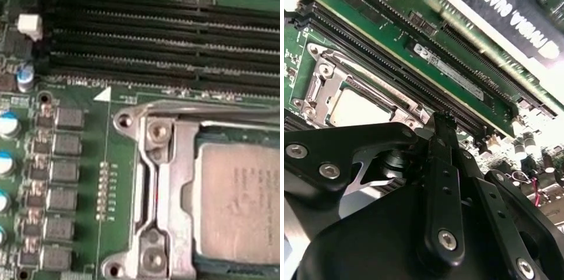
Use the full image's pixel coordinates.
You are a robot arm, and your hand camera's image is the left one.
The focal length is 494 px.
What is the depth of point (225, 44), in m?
0.203
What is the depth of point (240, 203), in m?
0.179
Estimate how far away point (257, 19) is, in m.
0.207
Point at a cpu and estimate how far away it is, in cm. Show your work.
Position in the image: (252, 200)
Edges: (247, 145), (247, 263)
Size in pixels = 263 − 145 = 118 px
Real size ≈ 4.2 cm
Depth = focal length × real size ÷ size in pixels = 494 × 4.2 ÷ 118 = 17.6 cm
